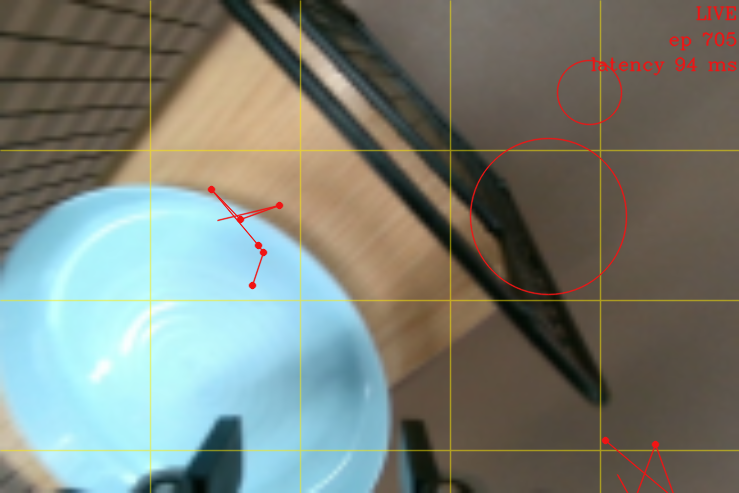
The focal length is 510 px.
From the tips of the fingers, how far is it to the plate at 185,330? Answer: 104 millimetres
